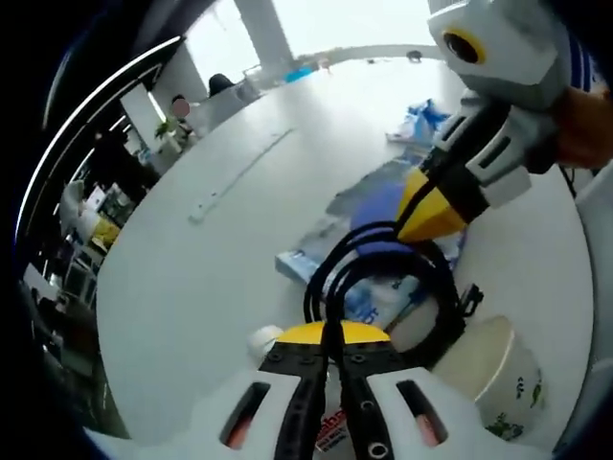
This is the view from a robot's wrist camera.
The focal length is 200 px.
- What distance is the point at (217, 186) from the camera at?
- ~34.8 centimeters
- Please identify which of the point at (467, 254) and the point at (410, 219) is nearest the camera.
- the point at (410, 219)
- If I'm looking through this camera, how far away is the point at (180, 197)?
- ~38.9 centimeters
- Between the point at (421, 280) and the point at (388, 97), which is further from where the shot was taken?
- the point at (388, 97)
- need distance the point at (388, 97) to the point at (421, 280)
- ~49.7 centimeters
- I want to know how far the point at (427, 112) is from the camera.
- ~27.5 centimeters
